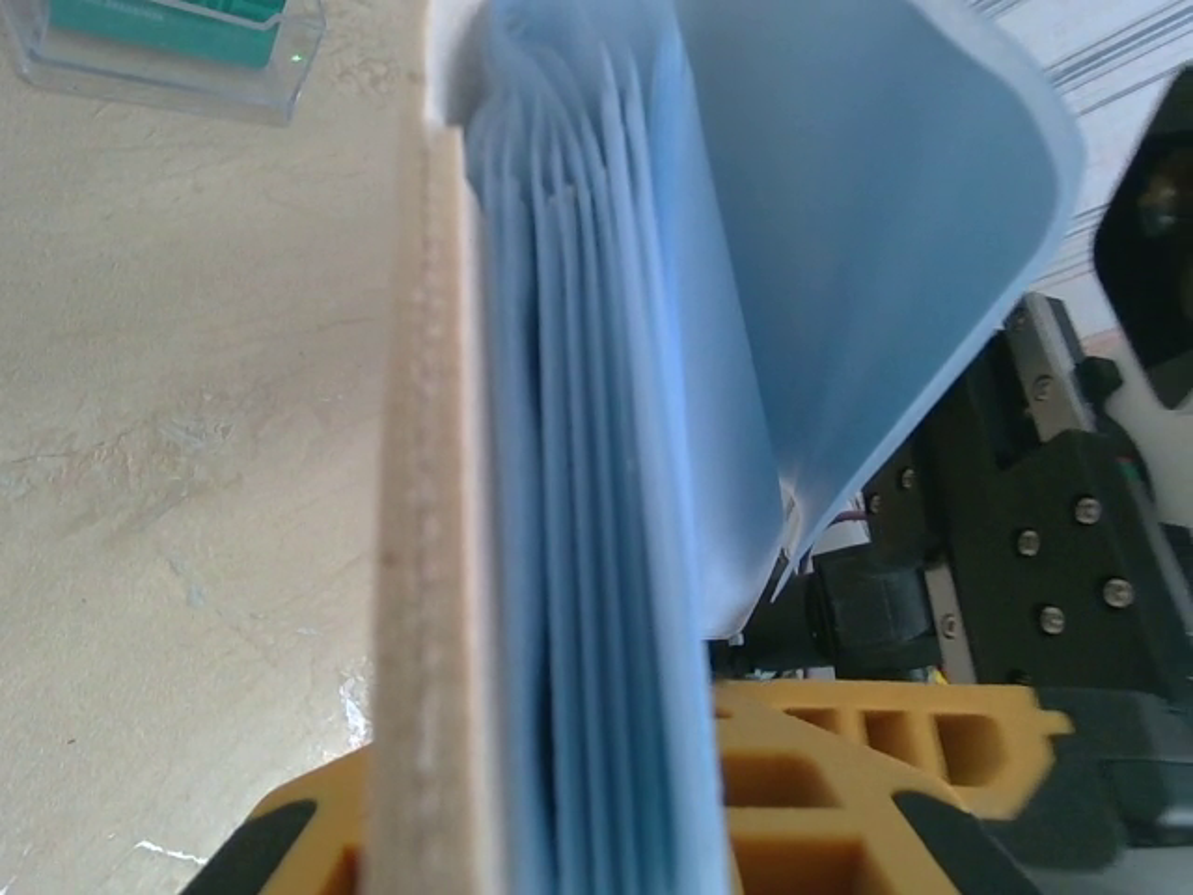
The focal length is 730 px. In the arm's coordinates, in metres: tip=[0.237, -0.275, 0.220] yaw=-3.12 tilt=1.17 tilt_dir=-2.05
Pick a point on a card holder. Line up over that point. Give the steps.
Card holder: pixel (597, 467)
Where the gripper would land: (72, 764)
Offset right in the picture ≈ -0.037 m (as if seen from straight overhead; perspective puts the point's pixel right of the landing spot)
Offset up in the picture ≈ 0.011 m
Picture right, in the arm's axes = (cos(yaw), sin(yaw)) = (cos(-3.12), sin(-3.12)) = (-1.000, -0.022)
Picture up, in the arm's axes = (-sin(yaw), cos(yaw)) = (0.022, -1.000)
Move = offset right × picture right + offset up × picture up = -0.037 × (-1.000, -0.022) + 0.011 × (0.022, -1.000) = (0.037, -0.010) m
New position = tip + move = (0.237, -0.275) + (0.037, -0.010) = (0.274, -0.285) m
Length of the move = √(0.037² + (-0.010)²) = 0.038 m
Lined up before the move (within 0.02 m)? 0.038 ≥ 0.02, so no
